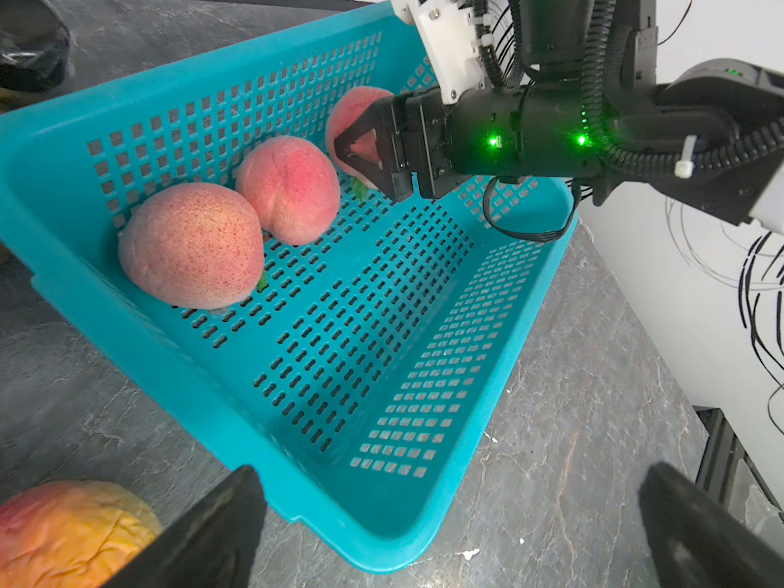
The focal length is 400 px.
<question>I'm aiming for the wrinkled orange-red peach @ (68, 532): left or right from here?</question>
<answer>left</answer>
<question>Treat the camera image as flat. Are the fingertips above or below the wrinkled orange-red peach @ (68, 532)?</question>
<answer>above</answer>
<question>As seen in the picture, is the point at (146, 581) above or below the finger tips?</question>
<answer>below</answer>
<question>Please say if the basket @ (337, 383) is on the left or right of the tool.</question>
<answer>left</answer>
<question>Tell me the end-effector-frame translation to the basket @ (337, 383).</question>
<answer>8.6 cm left; 13.2 cm down; 16.9 cm forward</answer>
